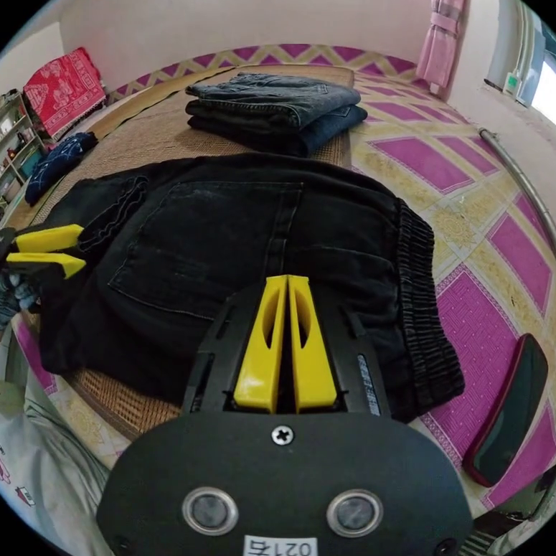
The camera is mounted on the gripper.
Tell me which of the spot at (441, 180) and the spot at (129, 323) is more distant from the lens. the spot at (441, 180)
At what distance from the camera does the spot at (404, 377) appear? about 13.2 cm
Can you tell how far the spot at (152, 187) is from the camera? about 27.4 cm
